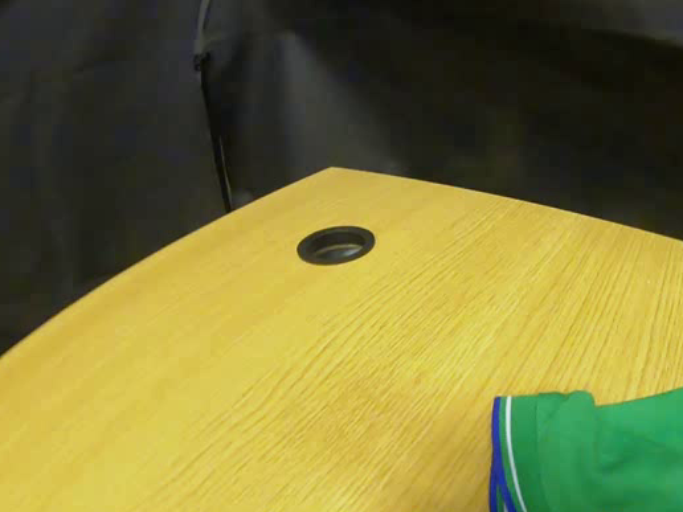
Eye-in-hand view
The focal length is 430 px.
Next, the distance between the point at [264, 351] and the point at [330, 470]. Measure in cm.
Roughly 8.8 cm in a straight line.

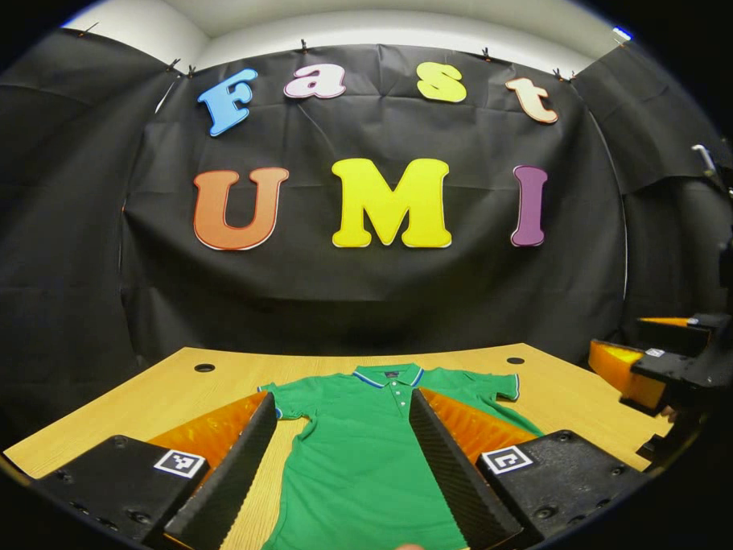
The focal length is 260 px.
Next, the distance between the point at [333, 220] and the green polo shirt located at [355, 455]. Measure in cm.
Roughly 64.1 cm in a straight line.

